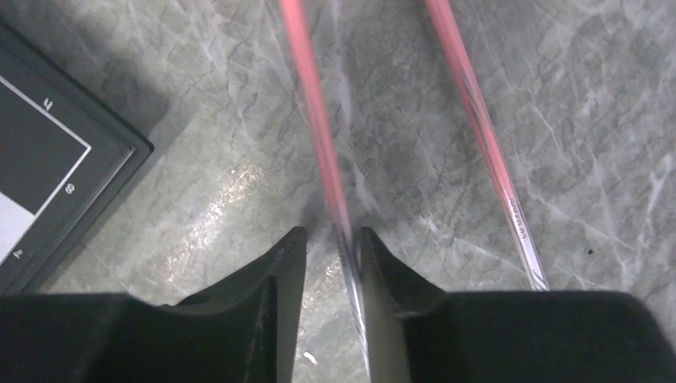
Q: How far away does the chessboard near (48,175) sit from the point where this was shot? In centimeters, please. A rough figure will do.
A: About 12 cm from the camera.
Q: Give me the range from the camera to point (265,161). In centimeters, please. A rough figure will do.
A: The camera is 14 cm from point (265,161).
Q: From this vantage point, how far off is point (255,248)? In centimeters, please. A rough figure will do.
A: 15 cm from the camera.
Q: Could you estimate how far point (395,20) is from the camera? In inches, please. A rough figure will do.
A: Somewhere near 5 in.
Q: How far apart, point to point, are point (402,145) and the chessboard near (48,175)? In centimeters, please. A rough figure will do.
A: Looks like 13 cm.
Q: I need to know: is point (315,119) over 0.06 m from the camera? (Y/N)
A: Y
